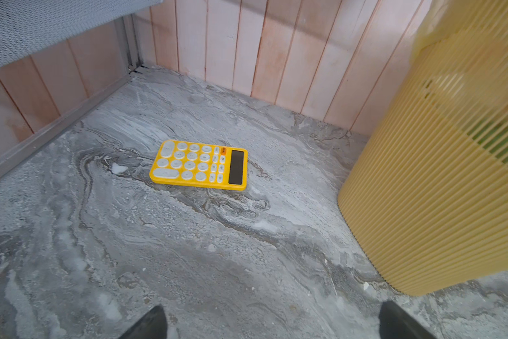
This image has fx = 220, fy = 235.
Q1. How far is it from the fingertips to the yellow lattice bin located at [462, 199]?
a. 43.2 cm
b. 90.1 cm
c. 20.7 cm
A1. c. 20.7 cm

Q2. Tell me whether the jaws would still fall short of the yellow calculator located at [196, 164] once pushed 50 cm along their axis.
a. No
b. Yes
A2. a. No

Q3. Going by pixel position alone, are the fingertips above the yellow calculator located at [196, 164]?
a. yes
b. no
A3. b. no

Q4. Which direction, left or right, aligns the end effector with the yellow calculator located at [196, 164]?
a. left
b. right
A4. a. left

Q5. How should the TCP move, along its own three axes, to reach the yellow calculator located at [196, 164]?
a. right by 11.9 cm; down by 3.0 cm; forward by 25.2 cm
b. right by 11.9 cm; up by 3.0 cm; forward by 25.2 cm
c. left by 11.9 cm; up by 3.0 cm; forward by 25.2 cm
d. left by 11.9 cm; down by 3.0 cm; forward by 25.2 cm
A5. d. left by 11.9 cm; down by 3.0 cm; forward by 25.2 cm

